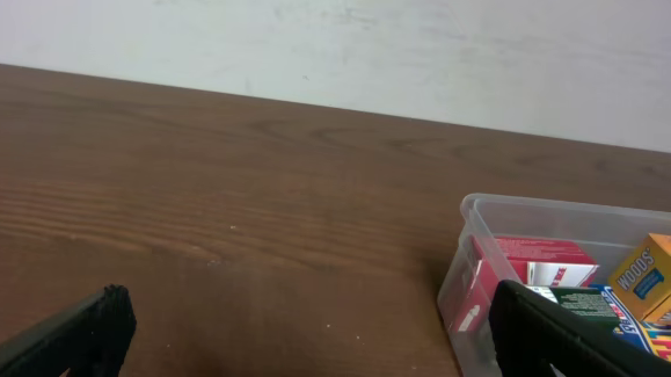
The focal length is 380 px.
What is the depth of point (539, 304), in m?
0.078
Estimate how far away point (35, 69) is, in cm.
57.6
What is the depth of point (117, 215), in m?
0.340
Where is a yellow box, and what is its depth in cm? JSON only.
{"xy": [641, 276], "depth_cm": 28.4}
